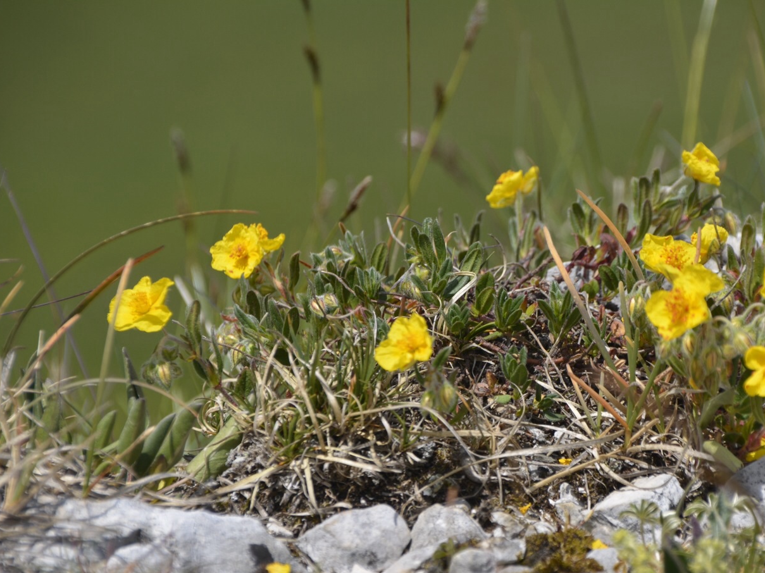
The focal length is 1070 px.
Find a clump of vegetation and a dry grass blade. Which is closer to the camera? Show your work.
Clump of vegetation: at (560, 553), depth ≈ 35.9 cm
Dry grass blade: at (578, 300), depth ≈ 39.9 cm
Depths: 35.9 < 39.9
Closer: clump of vegetation
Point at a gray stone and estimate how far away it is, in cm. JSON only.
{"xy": [167, 535], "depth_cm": 35.5}
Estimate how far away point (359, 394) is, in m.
0.404
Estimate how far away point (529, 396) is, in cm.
42.7
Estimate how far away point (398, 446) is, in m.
0.402
